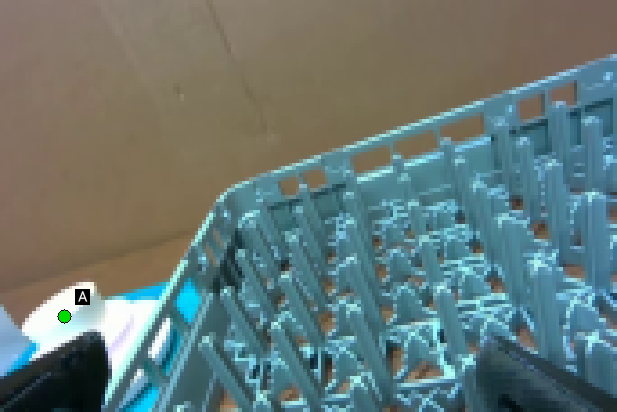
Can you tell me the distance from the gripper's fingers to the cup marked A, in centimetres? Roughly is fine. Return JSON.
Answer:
{"result_cm": 36}
